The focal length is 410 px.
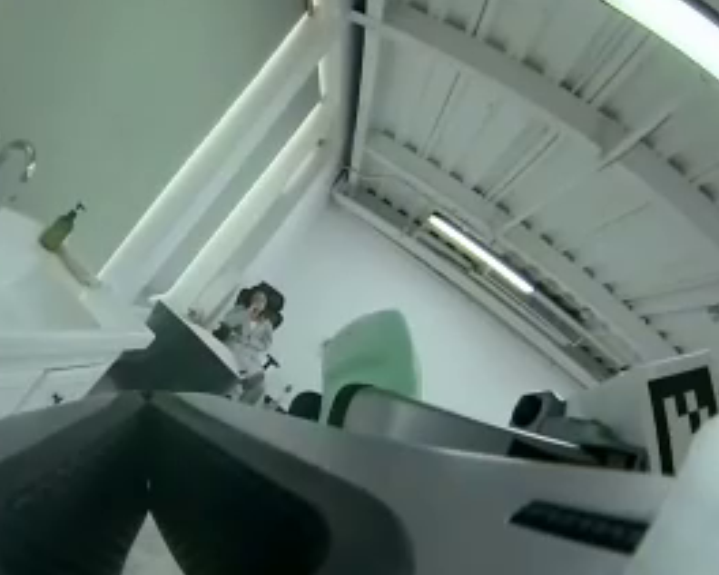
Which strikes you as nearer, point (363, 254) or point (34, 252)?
point (34, 252)

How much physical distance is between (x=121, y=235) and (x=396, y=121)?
2.707 meters

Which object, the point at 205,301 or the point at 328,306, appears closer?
the point at 205,301

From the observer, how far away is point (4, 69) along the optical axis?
0.643 meters

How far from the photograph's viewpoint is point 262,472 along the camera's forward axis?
0.078 meters

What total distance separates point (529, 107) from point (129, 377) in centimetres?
290.4

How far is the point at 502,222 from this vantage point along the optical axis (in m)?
4.073

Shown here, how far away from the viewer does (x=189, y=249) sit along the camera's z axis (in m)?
2.710

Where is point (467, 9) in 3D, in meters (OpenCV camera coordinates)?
(0.704, -1.420, 2.098)

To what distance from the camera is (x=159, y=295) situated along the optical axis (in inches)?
109.48

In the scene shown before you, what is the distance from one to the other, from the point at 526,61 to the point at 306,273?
3.044 metres

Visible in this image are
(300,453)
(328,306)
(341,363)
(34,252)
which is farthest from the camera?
(328,306)

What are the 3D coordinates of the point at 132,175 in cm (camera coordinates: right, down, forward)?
(-93.6, -46.6, 152.8)

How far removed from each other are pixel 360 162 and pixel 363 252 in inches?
39.42

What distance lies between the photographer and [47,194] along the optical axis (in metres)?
1.089

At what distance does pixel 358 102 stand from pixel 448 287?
2338 millimetres

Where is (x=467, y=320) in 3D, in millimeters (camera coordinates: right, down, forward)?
(1187, 366, 5030)

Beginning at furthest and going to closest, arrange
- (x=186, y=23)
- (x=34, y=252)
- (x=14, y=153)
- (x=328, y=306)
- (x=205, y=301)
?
(x=328, y=306), (x=205, y=301), (x=186, y=23), (x=34, y=252), (x=14, y=153)

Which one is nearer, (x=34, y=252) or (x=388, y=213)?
(x=34, y=252)

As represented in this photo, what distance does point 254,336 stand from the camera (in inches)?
147.59

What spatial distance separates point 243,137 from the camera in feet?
6.648

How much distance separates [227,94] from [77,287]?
1.339 metres

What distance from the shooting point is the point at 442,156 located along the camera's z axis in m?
3.820
